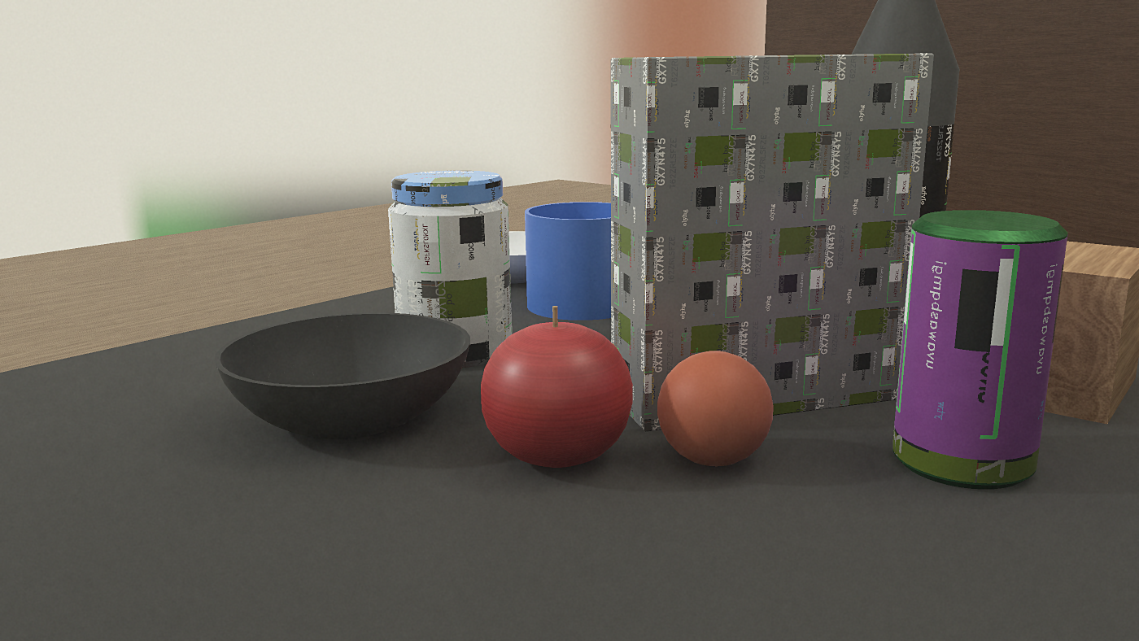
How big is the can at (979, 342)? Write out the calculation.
Actual size ≈ 12.9 cm
Opposite edges: (966, 487), (991, 211)
Size in the image = sqrt((991 - 966)^2 + (487 - 211)^2) = 277 px
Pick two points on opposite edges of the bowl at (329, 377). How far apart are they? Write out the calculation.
Actual size ≈ 12.1 cm
Opposite edges: (226, 386), (462, 366)
Size in the image = sqrt((462 - 226)^2 + (386 - 366)^2) = 237 px
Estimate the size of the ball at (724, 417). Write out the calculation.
Actual size ≈ 5.5 cm
Opposite edges: (674, 367), (756, 449)
Size in the image = sqrt((756 - 674)^2 + (449 - 367)^2) = 116 px
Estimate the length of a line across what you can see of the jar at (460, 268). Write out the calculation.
Actual size ≈ 7.6 cm
Opposite edges: (392, 271), (509, 267)
Size in the image = sqrt((509 - 392)^2 + (271 - 267)^2) = 117 px
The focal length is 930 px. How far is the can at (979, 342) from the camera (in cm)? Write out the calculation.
Distance from the camera = focal length * actual size / size in the image = 930 * 12.9 / 277 = 43.3 cm
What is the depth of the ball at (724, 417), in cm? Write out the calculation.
Distance from the camera = focal length * actual size / size in the image = 930 * 5.5 / 116 = 44.1 cm
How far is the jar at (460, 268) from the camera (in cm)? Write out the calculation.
Distance from the camera = focal length * actual size / size in the image = 930 * 7.6 / 117 = 60.4 cm
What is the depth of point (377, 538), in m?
0.40
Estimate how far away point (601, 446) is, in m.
0.45
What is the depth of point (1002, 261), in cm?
40.1
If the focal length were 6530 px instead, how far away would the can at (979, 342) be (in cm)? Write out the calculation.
Distance from the camera = focal length * actual size / size in the image = 6530 * 12.9 / 277 = 304.1 cm
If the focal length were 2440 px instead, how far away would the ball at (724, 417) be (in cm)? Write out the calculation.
Distance from the camera = focal length * actual size / size in the image = 2440 * 5.5 / 116 = 115.7 cm
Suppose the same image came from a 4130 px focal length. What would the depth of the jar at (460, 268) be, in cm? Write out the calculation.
Distance from the camera = focal length * actual size / size in the image = 4130 * 7.6 / 117 = 268.3 cm
